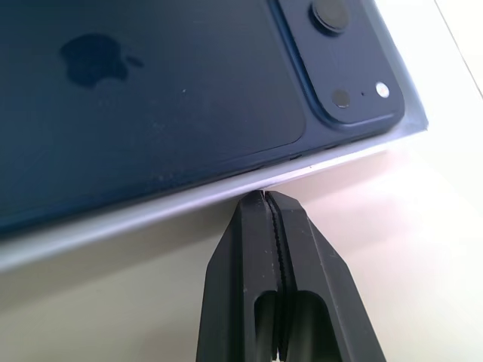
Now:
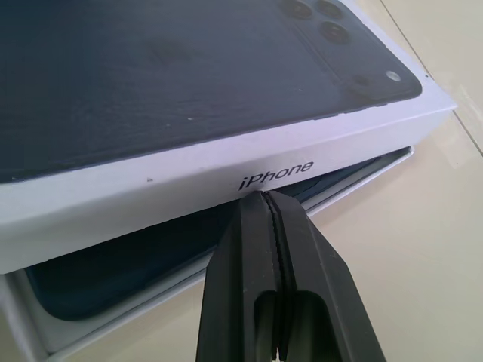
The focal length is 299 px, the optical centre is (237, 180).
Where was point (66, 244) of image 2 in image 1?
out of view
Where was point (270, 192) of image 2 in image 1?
on the gripper
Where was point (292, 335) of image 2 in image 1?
on the gripper
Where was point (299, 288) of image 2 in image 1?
on the gripper
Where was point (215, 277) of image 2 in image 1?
on the gripper
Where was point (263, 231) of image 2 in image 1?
on the gripper
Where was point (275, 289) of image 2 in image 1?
on the gripper
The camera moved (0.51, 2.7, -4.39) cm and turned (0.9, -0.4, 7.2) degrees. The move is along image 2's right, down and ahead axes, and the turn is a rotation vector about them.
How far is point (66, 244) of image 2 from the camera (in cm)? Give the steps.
Same point in image 1: out of view, so can't triangulate
Depth by eye ≈ 7.6 cm
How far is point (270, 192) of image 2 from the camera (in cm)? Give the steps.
Same point in image 1: it moves with the camera, so can't triangulate
Depth by eye ≈ 8.8 cm
